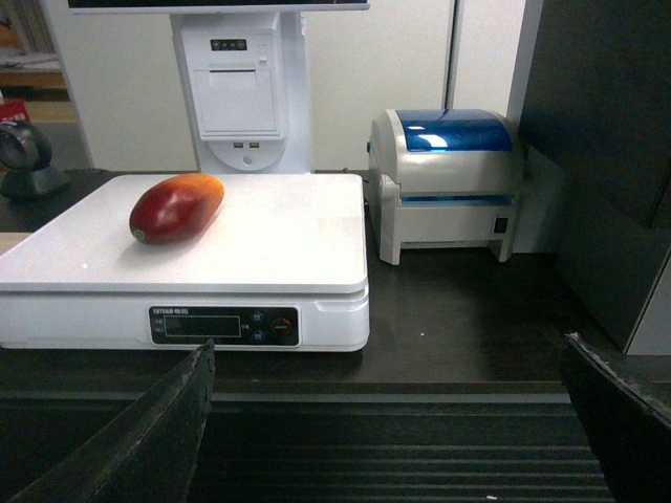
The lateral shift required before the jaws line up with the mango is 17 cm to the left.
